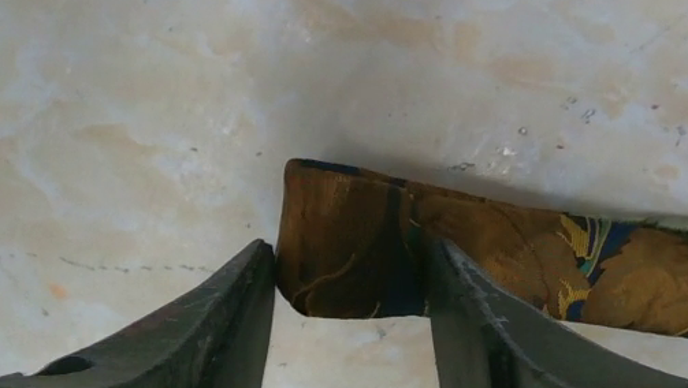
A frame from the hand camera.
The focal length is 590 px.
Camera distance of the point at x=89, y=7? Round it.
16 cm

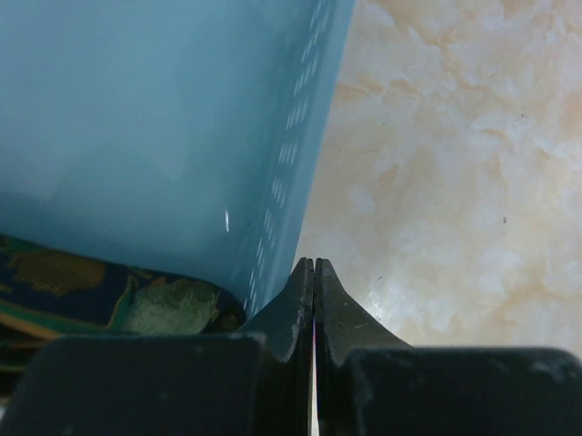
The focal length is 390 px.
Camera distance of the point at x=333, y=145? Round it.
20 cm

